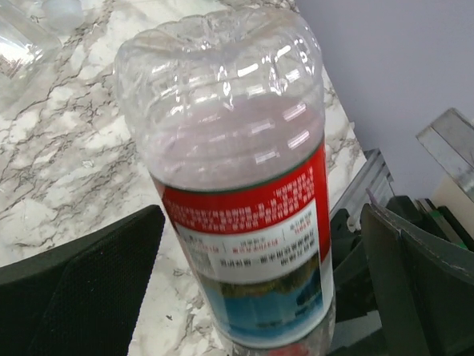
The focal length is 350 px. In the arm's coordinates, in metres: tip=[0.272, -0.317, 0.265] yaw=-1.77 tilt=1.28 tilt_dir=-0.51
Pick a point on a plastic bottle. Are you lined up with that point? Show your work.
Plastic bottle: pixel (223, 159)
Going straight down, the gripper lands at: (260, 211)
Error right in the image ≈ -0.045 m
Error up in the image ≈ 0.006 m
Image right, in the arm's axes = (cos(yaw), sin(yaw)) = (cos(-1.77), sin(-1.77)) = (-0.198, -0.980)
Image up, in the arm's axes = (-sin(yaw), cos(yaw)) = (0.980, -0.198)
Move = error right * image right + error up * image up = -0.045 * (-0.198, -0.980) + 0.006 * (0.980, -0.198) = (0.015, 0.043) m
Goal = tip + move = (0.272, -0.317) + (0.015, 0.043) = (0.287, -0.274) m
Distance to move = sqrt(0.015^2 + 0.043^2) = 0.046 m
Lined up (within 0.02 m)? 0.046 >= 0.02, so no
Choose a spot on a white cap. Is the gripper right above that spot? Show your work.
White cap: pixel (63, 11)
Going straight down, the gripper lands at: (260, 211)
Error right in the image ≈ -0.047 m
Error up in the image ≈ 0.202 m
Image right, in the arm's axes = (cos(yaw), sin(yaw)) = (cos(-1.77), sin(-1.77)) = (-0.198, -0.980)
Image up, in the arm's axes = (-sin(yaw), cos(yaw)) = (0.980, -0.198)
Move = error right * image right + error up * image up = -0.047 * (-0.198, -0.980) + 0.202 * (0.980, -0.198) = (0.207, 0.006) m
Goal = tip + move = (0.272, -0.317) + (0.207, 0.006) = (0.479, -0.311) m
Distance to move = sqrt(0.207^2 + 0.006^2) = 0.207 m
Lined up (within 0.02 m)? 0.207 >= 0.02, so no
